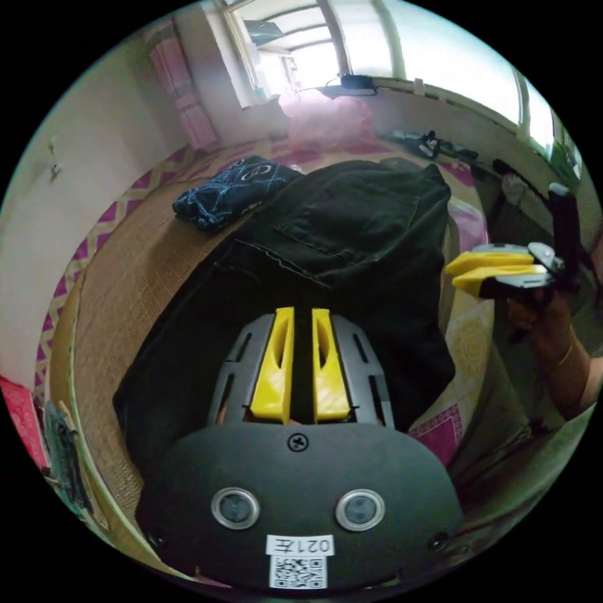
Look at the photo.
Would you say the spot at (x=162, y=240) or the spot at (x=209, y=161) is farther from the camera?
The spot at (x=209, y=161).
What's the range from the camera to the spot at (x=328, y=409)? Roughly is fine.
Approximately 6 centimeters.
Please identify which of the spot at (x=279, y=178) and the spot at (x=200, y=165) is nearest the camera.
The spot at (x=279, y=178).
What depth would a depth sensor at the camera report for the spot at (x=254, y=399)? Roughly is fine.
Approximately 6 centimeters.
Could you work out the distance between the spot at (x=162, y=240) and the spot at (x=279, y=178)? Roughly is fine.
Approximately 40 centimeters.
